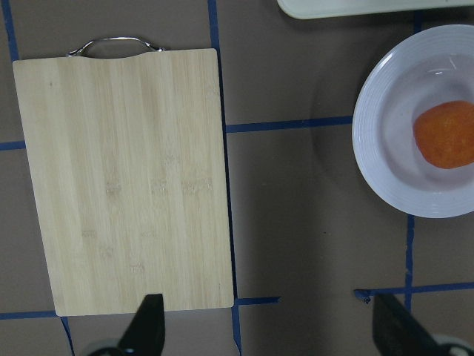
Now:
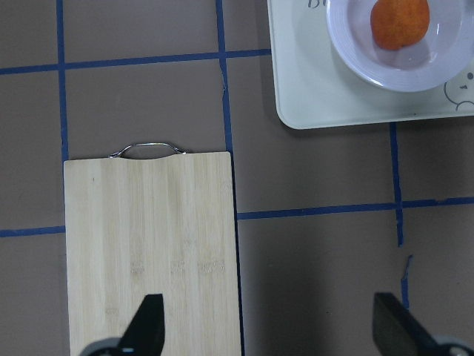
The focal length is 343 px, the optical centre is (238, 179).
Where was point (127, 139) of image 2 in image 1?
[89, 32]
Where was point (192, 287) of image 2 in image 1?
[176, 208]
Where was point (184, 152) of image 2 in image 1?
[160, 49]
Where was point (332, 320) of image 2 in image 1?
[330, 240]
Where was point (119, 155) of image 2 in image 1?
[80, 53]
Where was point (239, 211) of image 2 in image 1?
[228, 123]
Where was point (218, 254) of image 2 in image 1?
[205, 172]
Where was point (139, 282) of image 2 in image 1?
[117, 203]
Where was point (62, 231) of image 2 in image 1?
[22, 146]
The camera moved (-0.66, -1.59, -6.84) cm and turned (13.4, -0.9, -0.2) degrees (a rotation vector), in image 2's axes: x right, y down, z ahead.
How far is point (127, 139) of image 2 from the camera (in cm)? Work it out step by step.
Same point in image 1: (89, 32)
Lens distortion: small
With the camera's turn undone = (89, 32) rotated by (-13.4, 0.9, 0.2) degrees = (105, 120)
Shift in x = 105 - 127 = -22 px
Pixels from centre = 105 - 238 = -133 px
Depth = (focal length * move right - pixels from centre * move ahead) / shift = (343 * (-0.66) - (-133) * (-6.84)) / (-22) = (-226.38 - 909.72) / (-22) = -1136.1 / (-22) = 51.6 cm
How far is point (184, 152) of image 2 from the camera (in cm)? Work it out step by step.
Same point in image 1: (160, 49)
Lens distortion: small
With the camera's turn undone = (160, 49) rotated by (-13.4, 0.9, 0.2) degrees = (170, 135)
Shift in y = 135 - 152 = -17 px
Pixels from centre = 135 - 179 = -44 px
Depth = (focal length * move down - pixels from centre * move ahead) / shift = (343 * (-1.59) - (-44) * (-6.84)) / (-17) = (-545.37 - 300.96) / (-17) = -846.33 / (-17) = 49.8 cm
